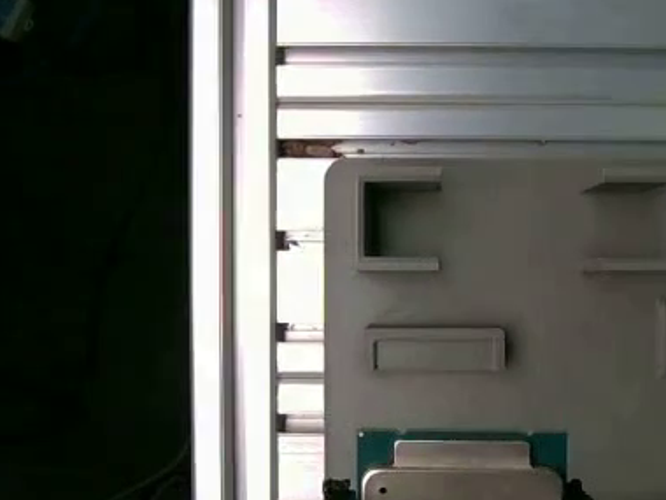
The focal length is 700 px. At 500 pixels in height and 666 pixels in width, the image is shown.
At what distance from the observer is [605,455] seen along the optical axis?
11.12 inches

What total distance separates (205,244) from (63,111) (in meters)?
0.969

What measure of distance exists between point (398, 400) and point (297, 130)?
124 millimetres

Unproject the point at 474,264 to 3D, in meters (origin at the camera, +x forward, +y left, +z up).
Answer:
(0.290, -0.060, -0.006)

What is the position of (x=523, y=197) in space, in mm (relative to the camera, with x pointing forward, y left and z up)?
(288, -80, 22)

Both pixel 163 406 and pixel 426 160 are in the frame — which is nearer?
pixel 426 160

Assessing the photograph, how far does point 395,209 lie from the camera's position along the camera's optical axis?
11.62 inches

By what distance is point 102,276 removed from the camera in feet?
3.838

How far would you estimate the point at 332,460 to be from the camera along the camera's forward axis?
0.968 ft

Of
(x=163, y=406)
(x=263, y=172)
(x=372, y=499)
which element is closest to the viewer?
(x=372, y=499)

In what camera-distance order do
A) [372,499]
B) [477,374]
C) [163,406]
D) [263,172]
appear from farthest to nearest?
[163,406] > [263,172] > [477,374] > [372,499]

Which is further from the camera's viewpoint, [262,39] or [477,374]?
[262,39]

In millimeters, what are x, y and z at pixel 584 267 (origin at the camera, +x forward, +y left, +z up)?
(276, -103, -7)

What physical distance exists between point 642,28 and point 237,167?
185 millimetres

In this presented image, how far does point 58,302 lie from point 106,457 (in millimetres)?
264

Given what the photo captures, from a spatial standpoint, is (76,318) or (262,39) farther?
(76,318)

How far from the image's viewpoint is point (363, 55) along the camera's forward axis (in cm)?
30.5

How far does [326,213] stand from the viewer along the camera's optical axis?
29.9 centimetres

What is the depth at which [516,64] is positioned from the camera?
11.66 inches

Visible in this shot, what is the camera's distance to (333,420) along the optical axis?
11.62 inches

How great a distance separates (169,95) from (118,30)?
0.132m

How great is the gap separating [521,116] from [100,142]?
3.250 feet

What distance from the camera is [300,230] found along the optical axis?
1.005ft
